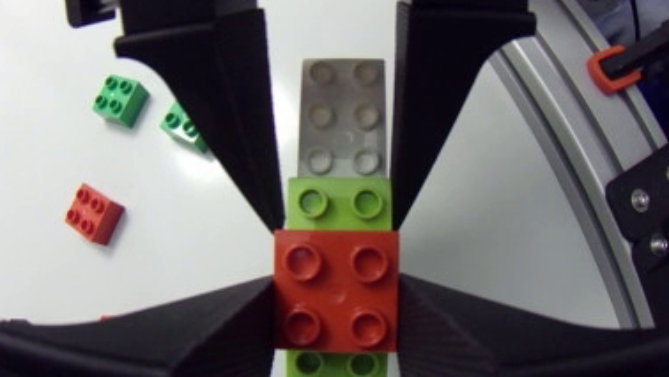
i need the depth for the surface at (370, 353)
Roughly 9.8 cm from the viewpoint.

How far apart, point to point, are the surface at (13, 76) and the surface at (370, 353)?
The distance is about 41.9 cm.

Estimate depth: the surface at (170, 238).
Estimated at 24.5 cm.

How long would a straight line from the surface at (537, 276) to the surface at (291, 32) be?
About 24.0 cm apart.

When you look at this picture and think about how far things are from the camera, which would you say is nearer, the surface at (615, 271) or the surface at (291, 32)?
That's the surface at (615, 271).

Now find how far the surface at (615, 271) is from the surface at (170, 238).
Around 28.5 cm, point to point.

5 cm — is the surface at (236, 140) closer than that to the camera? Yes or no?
no

